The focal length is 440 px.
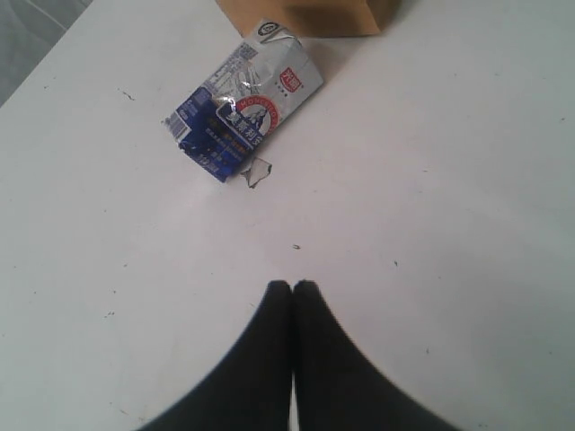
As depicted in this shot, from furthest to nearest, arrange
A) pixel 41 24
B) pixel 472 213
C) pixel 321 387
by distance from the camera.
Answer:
pixel 41 24, pixel 472 213, pixel 321 387

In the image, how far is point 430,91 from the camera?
257mm

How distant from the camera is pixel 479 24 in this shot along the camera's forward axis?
26.1 centimetres

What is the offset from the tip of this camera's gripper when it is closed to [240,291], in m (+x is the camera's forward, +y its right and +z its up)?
(0.141, -0.029, -0.024)

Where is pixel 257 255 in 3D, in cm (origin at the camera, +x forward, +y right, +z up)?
(26.6, -1.7, -3.6)

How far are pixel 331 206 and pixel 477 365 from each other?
0.110 m

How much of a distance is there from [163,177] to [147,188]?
1.6 centimetres

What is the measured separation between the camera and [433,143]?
240 mm

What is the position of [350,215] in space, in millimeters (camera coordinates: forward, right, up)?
(246, 36, -11)

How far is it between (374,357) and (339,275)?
0.045 metres

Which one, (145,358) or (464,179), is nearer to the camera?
(464,179)

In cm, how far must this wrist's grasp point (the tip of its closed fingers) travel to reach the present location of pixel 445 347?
10.2

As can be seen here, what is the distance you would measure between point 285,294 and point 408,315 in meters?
0.117

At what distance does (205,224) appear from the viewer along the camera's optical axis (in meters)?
0.302

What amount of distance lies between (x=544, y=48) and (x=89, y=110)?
1.389 ft

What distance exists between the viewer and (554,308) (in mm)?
177

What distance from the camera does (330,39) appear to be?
1.060ft

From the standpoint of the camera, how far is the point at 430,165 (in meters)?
0.235

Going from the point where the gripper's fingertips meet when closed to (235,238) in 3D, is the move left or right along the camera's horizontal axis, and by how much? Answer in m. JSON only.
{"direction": "left", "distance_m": 0.034}

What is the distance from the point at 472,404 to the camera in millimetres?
176

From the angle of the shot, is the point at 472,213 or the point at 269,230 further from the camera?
the point at 269,230

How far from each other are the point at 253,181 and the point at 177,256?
0.073 metres

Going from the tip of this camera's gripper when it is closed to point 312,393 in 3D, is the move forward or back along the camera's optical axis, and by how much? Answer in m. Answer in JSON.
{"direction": "back", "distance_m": 0.050}

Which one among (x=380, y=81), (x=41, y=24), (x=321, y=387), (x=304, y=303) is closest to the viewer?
(x=321, y=387)

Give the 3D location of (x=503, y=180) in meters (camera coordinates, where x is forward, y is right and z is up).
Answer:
(0.211, 0.103, 0.007)

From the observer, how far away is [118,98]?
1.494ft

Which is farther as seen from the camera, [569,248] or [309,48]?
[309,48]
